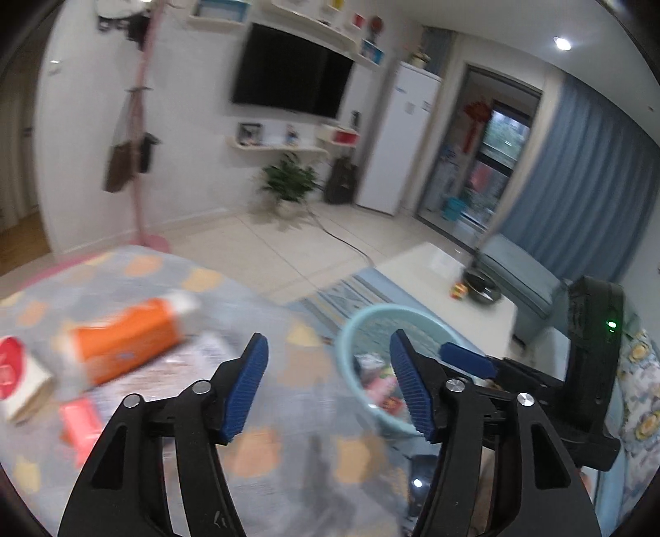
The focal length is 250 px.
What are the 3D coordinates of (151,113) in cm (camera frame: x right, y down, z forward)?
(-107.6, -96.0, 101.0)

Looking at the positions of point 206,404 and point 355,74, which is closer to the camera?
point 206,404

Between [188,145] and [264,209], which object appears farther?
[264,209]

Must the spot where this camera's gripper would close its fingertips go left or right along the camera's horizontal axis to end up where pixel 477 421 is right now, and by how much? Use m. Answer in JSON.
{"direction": "right", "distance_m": 0.042}

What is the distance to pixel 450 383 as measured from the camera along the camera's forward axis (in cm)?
7.1

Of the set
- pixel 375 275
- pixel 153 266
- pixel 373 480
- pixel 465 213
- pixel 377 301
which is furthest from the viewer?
pixel 465 213

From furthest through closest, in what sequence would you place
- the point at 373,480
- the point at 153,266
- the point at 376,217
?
the point at 376,217 → the point at 153,266 → the point at 373,480

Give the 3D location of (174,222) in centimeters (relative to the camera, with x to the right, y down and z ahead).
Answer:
(-113.4, -37.2, 157.0)

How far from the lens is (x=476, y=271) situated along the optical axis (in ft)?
3.97

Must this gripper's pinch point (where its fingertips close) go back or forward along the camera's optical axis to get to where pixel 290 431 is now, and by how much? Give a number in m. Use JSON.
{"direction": "forward", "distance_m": 0.052}

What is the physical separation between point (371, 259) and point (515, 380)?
5.962 feet

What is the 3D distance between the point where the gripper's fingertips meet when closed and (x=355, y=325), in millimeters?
313

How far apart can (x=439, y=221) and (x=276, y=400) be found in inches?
140.99

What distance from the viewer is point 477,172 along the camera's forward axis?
11.500ft

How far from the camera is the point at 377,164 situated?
246.1 cm

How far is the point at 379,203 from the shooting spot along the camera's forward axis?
2736 mm

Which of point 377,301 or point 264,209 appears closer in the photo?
point 377,301

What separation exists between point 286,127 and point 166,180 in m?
1.03

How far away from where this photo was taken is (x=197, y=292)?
0.873 ft

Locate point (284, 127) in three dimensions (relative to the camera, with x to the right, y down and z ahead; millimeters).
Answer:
(-374, -1190, 1798)

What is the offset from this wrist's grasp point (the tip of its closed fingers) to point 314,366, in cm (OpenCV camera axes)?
(-1.6, 5.6, 10.9)

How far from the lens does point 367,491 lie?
0.492 ft

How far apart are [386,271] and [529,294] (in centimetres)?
114.4

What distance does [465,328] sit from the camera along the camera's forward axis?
0.90 meters

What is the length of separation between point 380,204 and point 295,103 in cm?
148.0

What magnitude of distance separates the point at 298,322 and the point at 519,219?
109.88 inches

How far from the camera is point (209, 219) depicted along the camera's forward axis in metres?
1.78
